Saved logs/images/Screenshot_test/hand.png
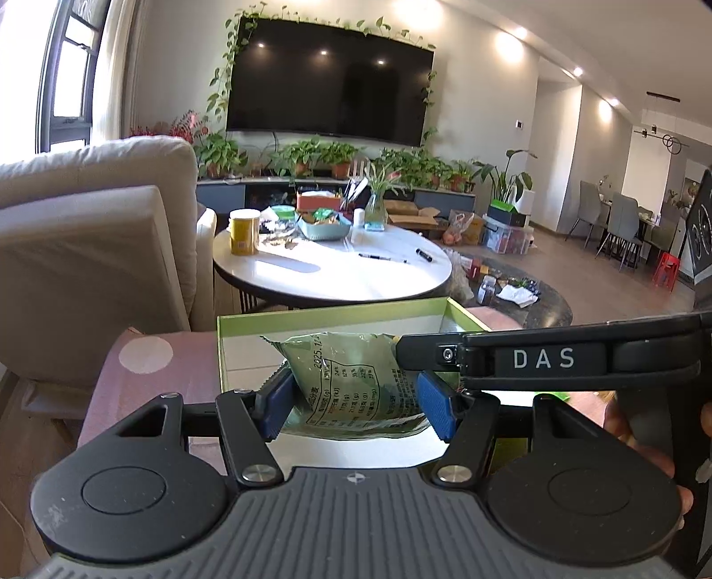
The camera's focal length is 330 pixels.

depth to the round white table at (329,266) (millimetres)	895
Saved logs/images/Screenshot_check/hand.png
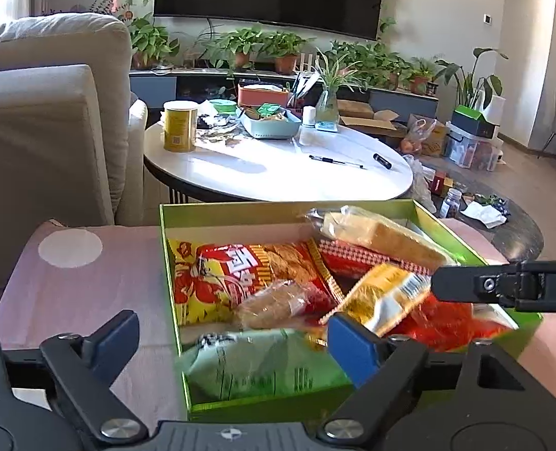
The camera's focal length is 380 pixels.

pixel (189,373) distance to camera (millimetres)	174
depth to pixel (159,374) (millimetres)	248
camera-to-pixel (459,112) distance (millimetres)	2601
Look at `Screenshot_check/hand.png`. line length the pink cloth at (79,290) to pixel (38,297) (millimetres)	39
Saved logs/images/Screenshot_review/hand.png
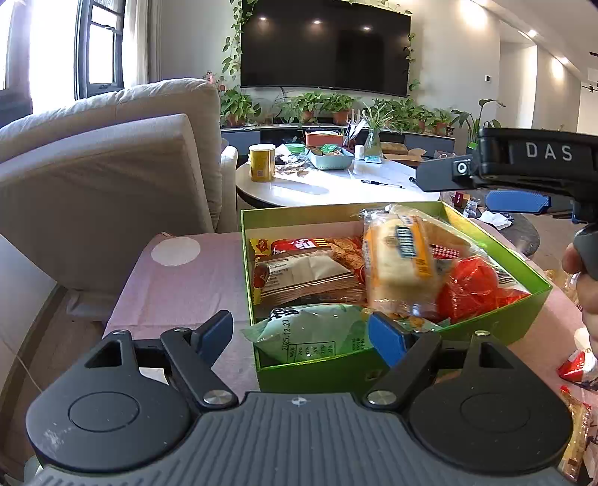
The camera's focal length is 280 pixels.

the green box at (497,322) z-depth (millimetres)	177
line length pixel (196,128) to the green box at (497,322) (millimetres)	534
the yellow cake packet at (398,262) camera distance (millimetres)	179
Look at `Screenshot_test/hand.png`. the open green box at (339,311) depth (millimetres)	354
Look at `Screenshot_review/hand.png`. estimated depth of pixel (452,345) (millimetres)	87
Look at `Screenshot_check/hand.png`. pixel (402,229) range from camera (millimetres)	323
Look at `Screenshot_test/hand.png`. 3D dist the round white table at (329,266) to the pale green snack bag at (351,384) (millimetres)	772
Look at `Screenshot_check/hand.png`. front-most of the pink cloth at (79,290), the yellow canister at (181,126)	pink cloth
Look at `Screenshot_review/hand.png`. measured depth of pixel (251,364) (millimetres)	216
